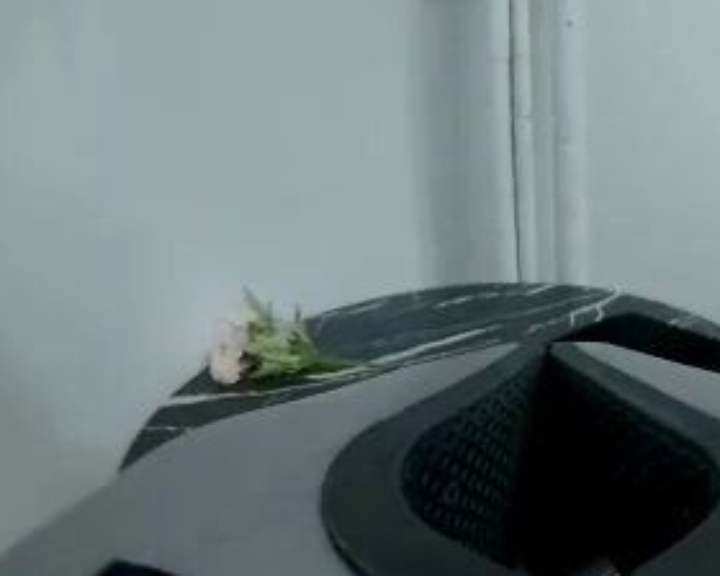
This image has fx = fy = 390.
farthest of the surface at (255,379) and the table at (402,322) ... the table at (402,322)
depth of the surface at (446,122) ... 109.5 cm
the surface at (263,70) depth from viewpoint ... 64.6 cm
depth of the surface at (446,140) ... 111.4 cm
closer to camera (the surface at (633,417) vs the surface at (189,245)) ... the surface at (633,417)
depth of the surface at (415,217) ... 116.8 cm
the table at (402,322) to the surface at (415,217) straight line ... 53.2 cm
